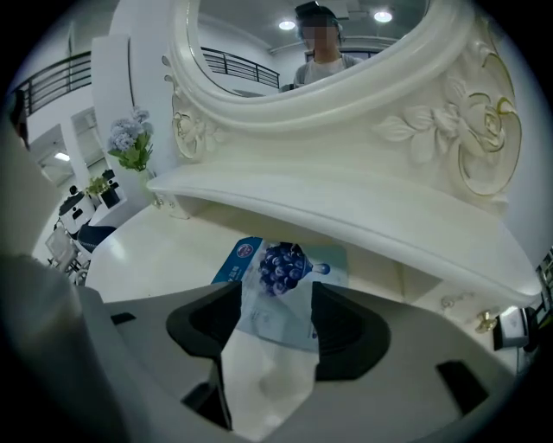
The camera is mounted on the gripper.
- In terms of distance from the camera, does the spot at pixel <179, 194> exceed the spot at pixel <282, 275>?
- yes
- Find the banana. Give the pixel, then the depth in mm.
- I can't see the banana here.
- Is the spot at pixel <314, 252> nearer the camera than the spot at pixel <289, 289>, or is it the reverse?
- Between the spot at pixel <314, 252> and the spot at pixel <289, 289>, the lens is nearest to the spot at pixel <289, 289>.
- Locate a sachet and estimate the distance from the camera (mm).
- <282, 277>, 143 mm
